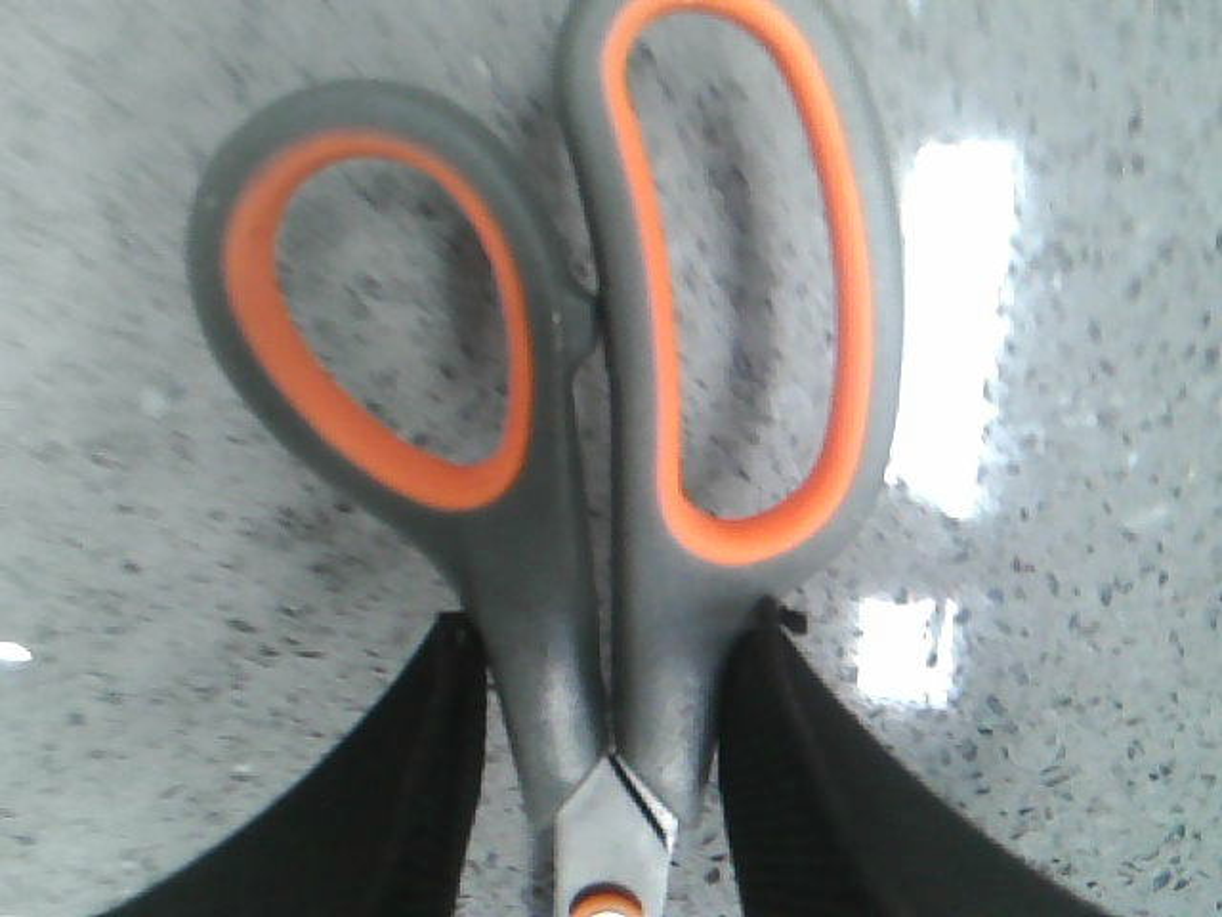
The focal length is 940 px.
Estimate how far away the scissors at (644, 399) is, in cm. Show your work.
Physical span ≈ 6.5 cm
Opposite edges: (413, 541), (897, 246)
Apparent span = √((897 - 413)² + (541 - 246)²) = 567 px
Depth = focal length · physical span / apparent span = 940 · 6.5 / 567 = 10.8 cm
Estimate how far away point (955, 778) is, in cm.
16.2
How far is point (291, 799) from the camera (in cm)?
7.6
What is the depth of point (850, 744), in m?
0.086
